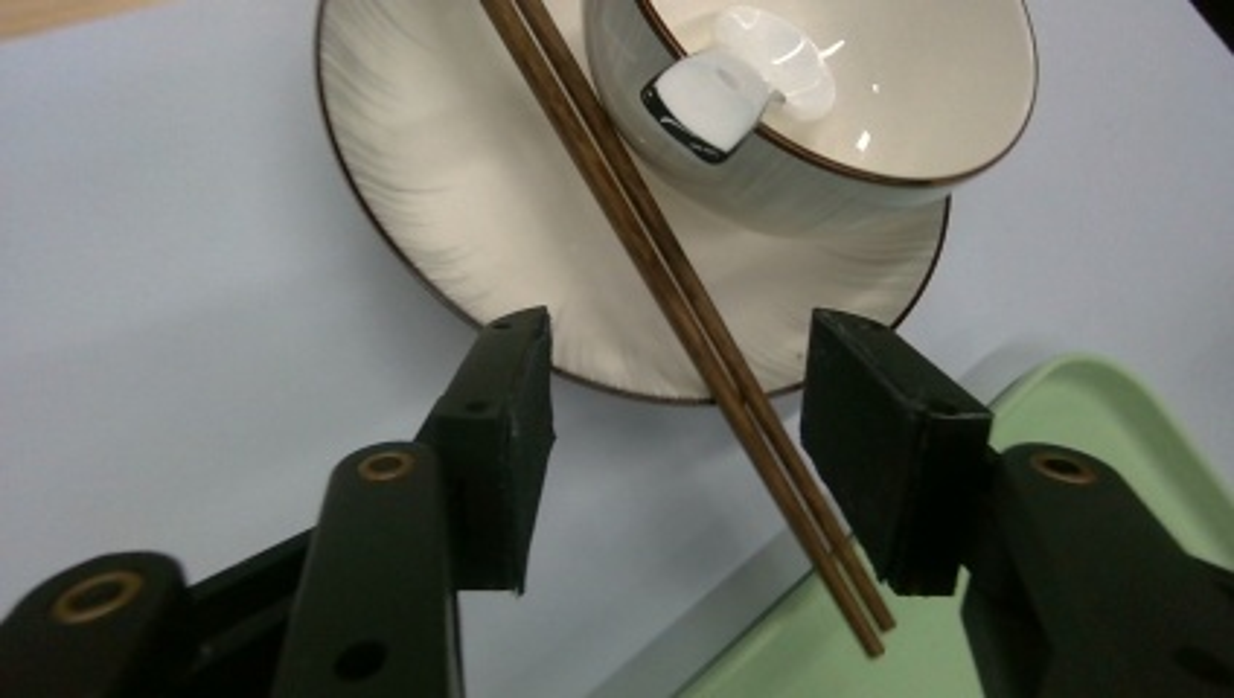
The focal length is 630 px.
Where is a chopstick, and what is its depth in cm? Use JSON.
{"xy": [691, 312], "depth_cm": 14.7}
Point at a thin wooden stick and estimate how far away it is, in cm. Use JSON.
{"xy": [542, 77], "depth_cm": 14.2}
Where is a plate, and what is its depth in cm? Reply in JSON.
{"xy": [470, 184], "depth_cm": 17.4}
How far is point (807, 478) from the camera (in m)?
0.14
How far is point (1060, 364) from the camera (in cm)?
20.9
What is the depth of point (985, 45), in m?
0.17
